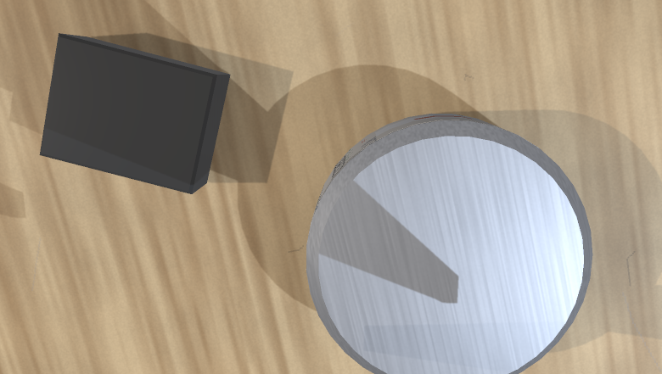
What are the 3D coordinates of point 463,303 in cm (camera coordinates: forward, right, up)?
(17.0, 3.9, -3.4)

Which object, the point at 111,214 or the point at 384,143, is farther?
the point at 111,214

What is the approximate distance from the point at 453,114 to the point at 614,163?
0.196ft

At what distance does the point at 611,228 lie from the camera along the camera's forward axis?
0.654 ft

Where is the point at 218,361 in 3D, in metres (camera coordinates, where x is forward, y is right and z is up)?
(0.216, -0.042, -0.065)

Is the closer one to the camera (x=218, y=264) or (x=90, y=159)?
(x=90, y=159)

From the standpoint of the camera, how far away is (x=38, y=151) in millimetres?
203

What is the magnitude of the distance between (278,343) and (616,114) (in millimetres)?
142

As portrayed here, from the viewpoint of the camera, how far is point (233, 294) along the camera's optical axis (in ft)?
0.691

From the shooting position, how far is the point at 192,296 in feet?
0.694

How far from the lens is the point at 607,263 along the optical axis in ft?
0.663

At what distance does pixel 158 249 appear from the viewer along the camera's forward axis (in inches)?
8.21

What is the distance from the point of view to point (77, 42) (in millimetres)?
175

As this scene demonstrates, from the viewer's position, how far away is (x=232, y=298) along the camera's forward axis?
21.1cm

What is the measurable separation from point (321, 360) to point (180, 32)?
0.126 meters

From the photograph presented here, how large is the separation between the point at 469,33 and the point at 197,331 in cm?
14.2

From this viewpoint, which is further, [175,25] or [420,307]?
[175,25]
